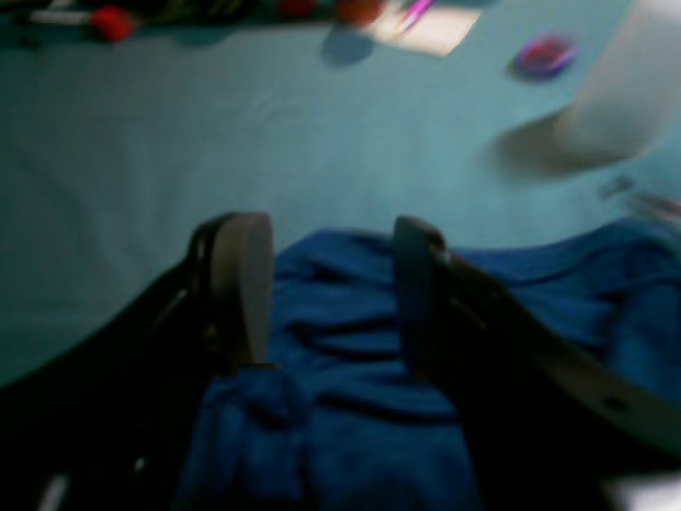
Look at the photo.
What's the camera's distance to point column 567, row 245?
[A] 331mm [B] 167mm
A
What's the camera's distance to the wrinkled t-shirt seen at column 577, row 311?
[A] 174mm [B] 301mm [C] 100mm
B
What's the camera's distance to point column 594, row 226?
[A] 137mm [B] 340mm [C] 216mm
B
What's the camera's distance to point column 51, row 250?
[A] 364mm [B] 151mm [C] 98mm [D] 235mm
A
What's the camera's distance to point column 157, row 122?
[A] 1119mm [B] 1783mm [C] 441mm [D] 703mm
C
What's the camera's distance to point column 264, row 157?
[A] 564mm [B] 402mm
B
